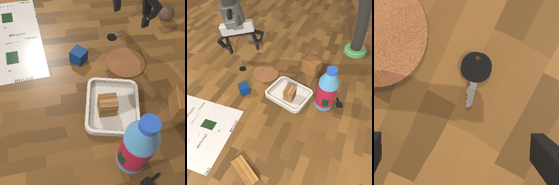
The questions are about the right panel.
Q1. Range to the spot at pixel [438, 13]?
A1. approximately 0.183 meters

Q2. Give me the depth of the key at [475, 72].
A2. approximately 0.189 meters

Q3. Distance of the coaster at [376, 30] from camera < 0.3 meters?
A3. yes

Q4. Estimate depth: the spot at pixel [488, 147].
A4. approximately 0.207 meters

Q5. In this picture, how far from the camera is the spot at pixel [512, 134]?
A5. approximately 0.203 meters

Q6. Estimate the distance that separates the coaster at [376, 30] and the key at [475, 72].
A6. approximately 0.092 meters

